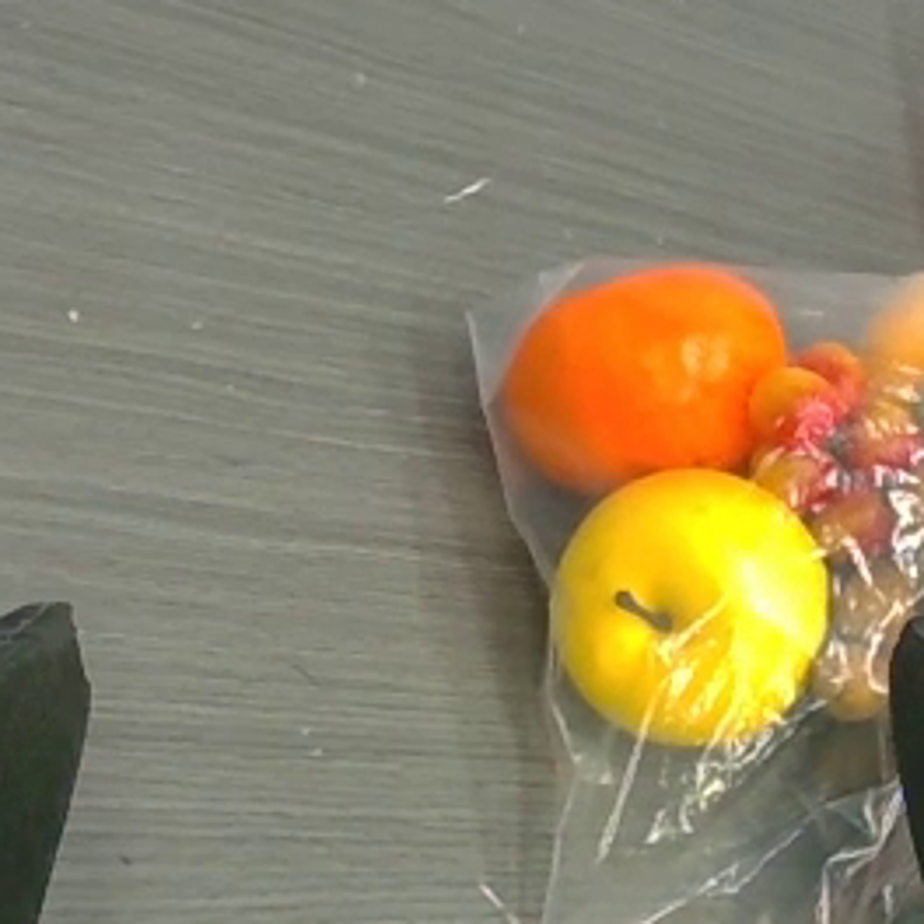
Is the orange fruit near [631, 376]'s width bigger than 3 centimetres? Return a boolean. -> true
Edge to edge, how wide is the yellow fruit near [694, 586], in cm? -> 7.5
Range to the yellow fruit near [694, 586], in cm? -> 37.1
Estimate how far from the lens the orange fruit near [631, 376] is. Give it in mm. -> 403
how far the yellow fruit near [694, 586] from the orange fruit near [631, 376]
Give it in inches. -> 2.7
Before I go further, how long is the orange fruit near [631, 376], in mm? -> 89
